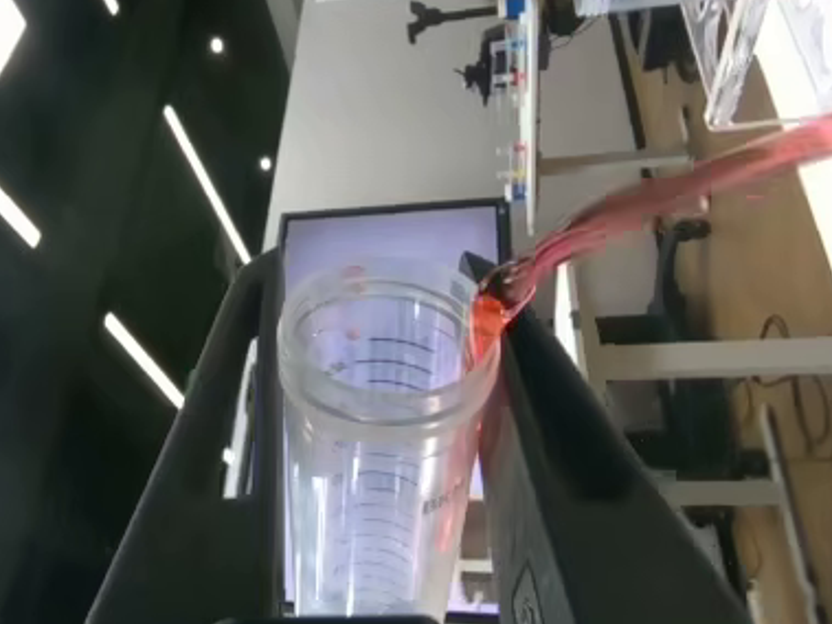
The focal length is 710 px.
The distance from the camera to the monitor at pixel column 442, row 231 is 346 cm.
